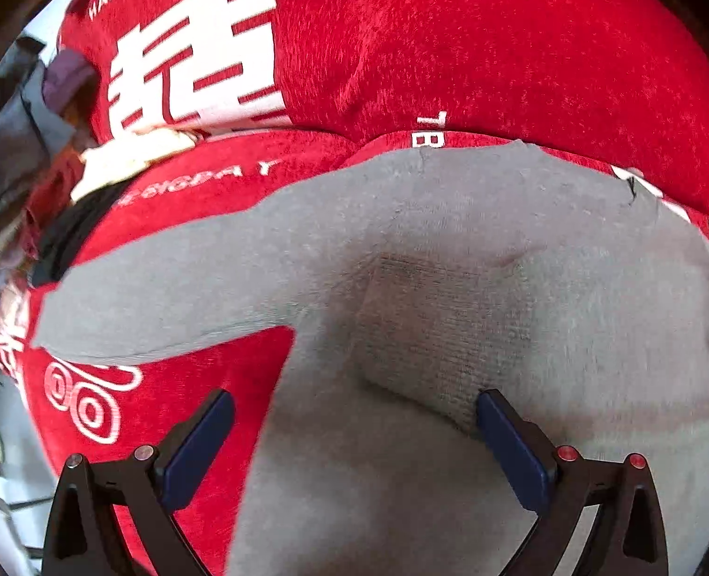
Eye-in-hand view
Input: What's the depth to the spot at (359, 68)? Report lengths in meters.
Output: Roughly 0.224 meters from the viewpoint.
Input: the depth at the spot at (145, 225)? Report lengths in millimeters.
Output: 243 millimeters.
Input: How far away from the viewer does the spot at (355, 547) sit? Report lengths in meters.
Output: Roughly 0.084 meters from the viewpoint.
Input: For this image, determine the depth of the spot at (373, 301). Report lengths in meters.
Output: Depth: 0.139 meters.
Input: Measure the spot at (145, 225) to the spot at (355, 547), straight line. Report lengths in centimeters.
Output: I get 32.6 centimeters.
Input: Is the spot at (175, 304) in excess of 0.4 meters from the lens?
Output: no
